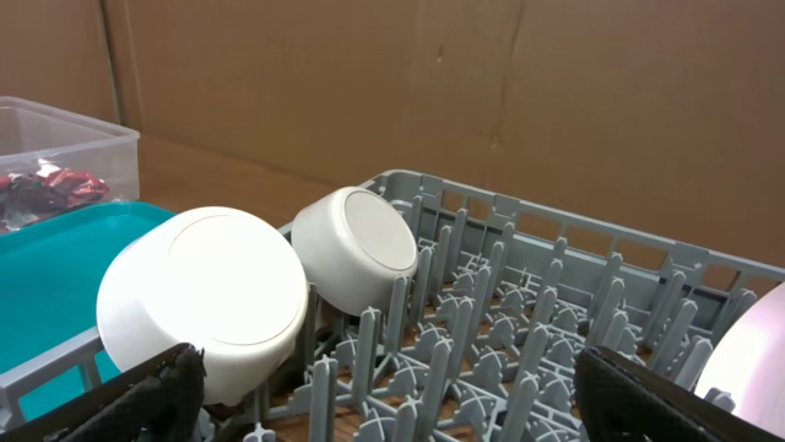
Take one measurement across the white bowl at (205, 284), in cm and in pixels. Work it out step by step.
True size: about 11.0 cm
Edges: (112, 262), (296, 336)
Apparent size = sqrt((296 - 112)^2 + (336 - 262)^2) = 198 px
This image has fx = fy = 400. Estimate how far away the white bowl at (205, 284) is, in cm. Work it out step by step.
Distance = focal length * true size / apparent size = 400 * 11.0 / 198 = 22.2 cm
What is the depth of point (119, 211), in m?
0.509
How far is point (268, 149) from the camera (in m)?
0.759
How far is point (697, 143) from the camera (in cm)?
46.8
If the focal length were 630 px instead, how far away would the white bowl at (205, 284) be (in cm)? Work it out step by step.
Distance = focal length * true size / apparent size = 630 * 11.0 / 198 = 35.0 cm
